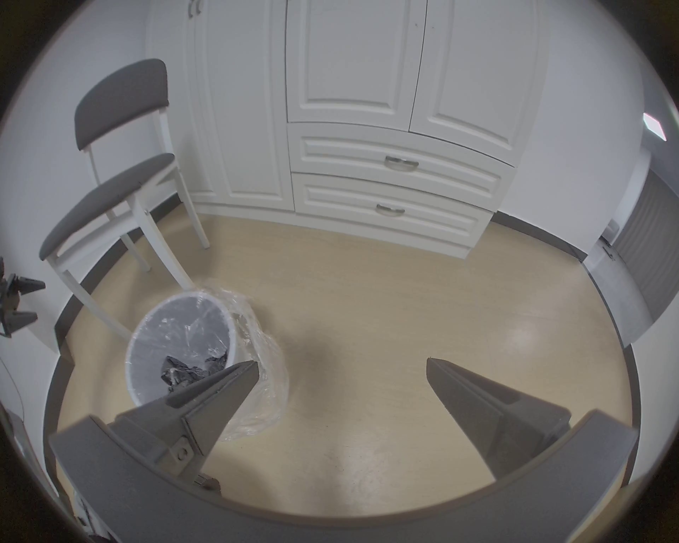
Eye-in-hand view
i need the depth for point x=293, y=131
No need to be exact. Approx. 52 centimetres.
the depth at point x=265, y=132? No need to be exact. Approx. 54 centimetres.
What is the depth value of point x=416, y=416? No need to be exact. Approx. 36 centimetres.
